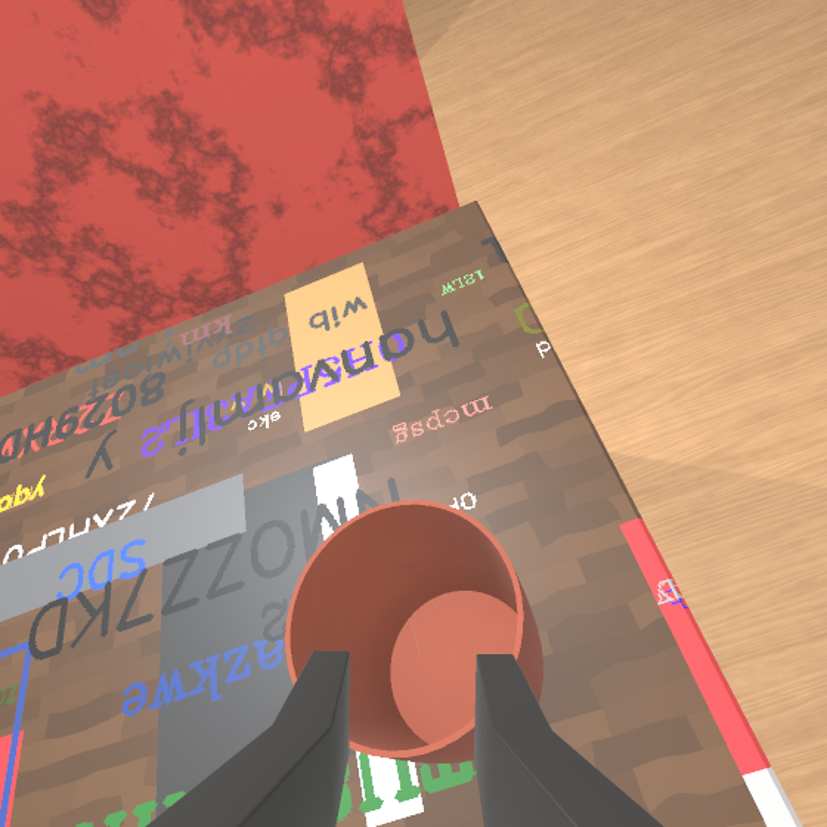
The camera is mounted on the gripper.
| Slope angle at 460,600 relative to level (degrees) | 0 |
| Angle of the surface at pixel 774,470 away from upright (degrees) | 90 |
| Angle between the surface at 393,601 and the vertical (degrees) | 4 |
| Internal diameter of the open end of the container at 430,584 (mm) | 64 |
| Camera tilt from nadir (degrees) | 37 |
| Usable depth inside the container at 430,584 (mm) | 78 |
